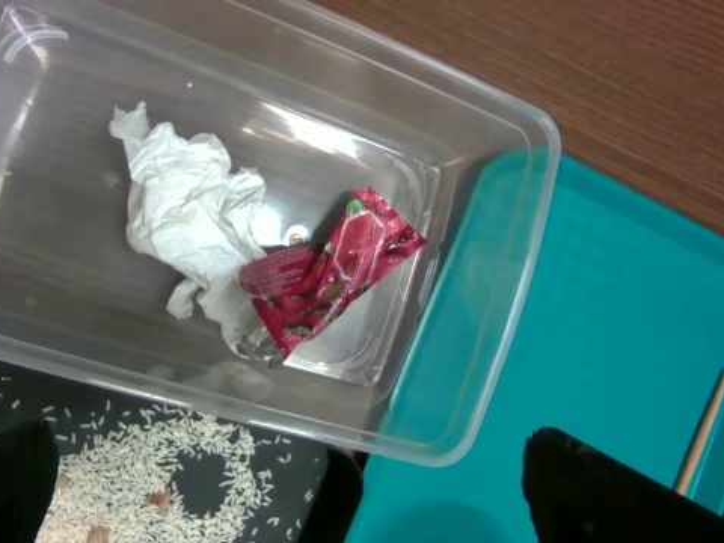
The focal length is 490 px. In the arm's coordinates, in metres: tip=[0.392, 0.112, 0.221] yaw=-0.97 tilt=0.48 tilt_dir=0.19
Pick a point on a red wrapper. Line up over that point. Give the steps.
Red wrapper: pixel (306, 281)
Spot straight below the gripper: (222, 323)
Offset right in the image ≈ 0.048 m
Offset up in the image ≈ 0.025 m
Image right, in the arm's axes = (cos(yaw), sin(yaw)) = (cos(-0.97), sin(-0.97)) = (0.565, -0.825)
Image up, in the arm's axes = (-sin(yaw), cos(yaw)) = (0.825, 0.565)
Move = offset right × image right + offset up × image up = 0.048 × (0.565, -0.825) + 0.025 × (0.825, 0.565) = (0.048, -0.025) m
Target = tip + move = (0.392, 0.112) + (0.048, -0.025) = (0.440, 0.087) m
Length of the move = √(0.048² + (-0.025)²) = 0.054 m
Lined up already (within 0.02 m)? 0.054 ≥ 0.02, so no
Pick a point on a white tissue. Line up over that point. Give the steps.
White tissue: pixel (192, 204)
Spot straight below the gripper: (222, 323)
Offset right in the image ≈ -0.018 m
Offset up in the image ≈ 0.067 m
Image right, in the arm's axes = (cos(yaw), sin(yaw)) = (cos(-0.97), sin(-0.97)) = (0.565, -0.825)
Image up, in the arm's axes = (-sin(yaw), cos(yaw)) = (0.825, 0.565)
Move = offset right × image right + offset up × image up = -0.018 × (0.565, -0.825) + 0.067 × (0.825, 0.565) = (0.045, 0.053) m
Target = tip + move = (0.392, 0.112) + (0.045, 0.053) = (0.437, 0.165) m
Length of the move = √(0.045² + 0.053²) = 0.070 m
Lined up already (within 0.02 m)? 0.070 ≥ 0.02, so no
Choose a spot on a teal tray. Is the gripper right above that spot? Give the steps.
Teal tray: pixel (647, 315)
Spot straight below the gripper: (222, 323)
Offset right in the image ≈ 0.335 m
Offset up in the image ≈ -0.002 m
Image right, in the arm's axes = (cos(yaw), sin(yaw)) = (cos(-0.97), sin(-0.97)) = (0.565, -0.825)
Image up, in the arm's axes = (-sin(yaw), cos(yaw)) = (0.825, 0.565)
Move = offset right × image right + offset up × image up = 0.335 × (0.565, -0.825) + (-0.002) × (0.825, 0.565) = (0.188, -0.278) m
Target = tip + move = (0.392, 0.112) + (0.188, -0.278) = (0.580, -0.166) m
Length of the move = √(0.188² + (-0.278)²) = 0.336 m
Lined up (within 0.02 m)? 0.336 ≥ 0.02, so no
